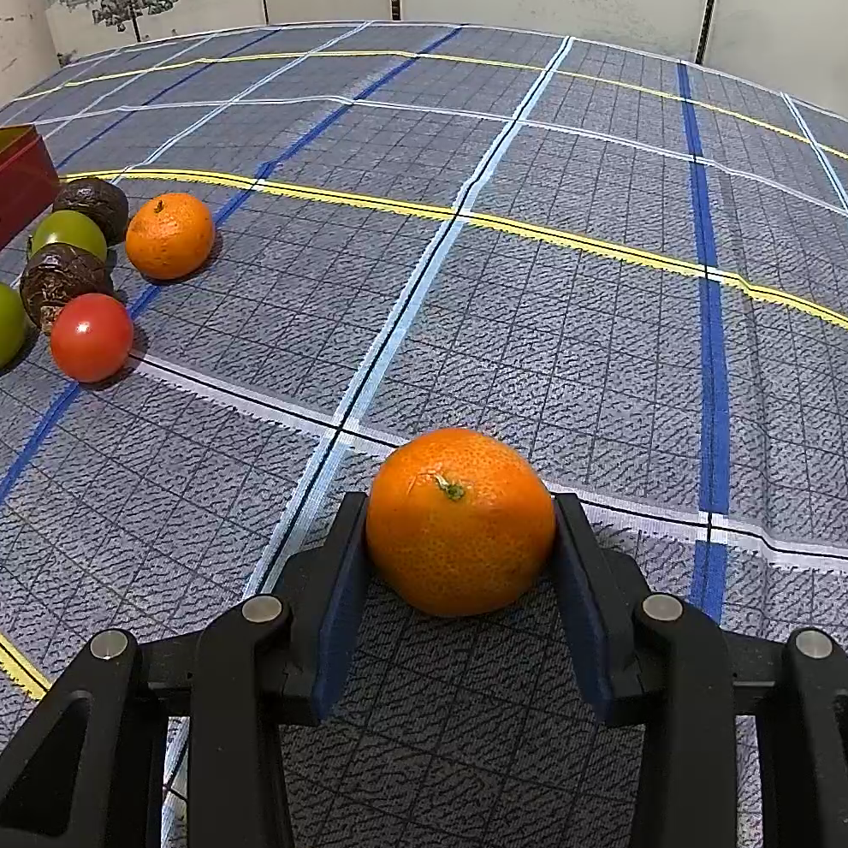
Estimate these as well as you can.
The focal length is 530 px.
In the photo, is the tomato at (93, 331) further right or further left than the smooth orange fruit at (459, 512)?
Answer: left
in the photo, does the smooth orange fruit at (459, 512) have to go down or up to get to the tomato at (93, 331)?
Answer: up
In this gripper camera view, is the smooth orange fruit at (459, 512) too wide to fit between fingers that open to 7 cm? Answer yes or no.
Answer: no
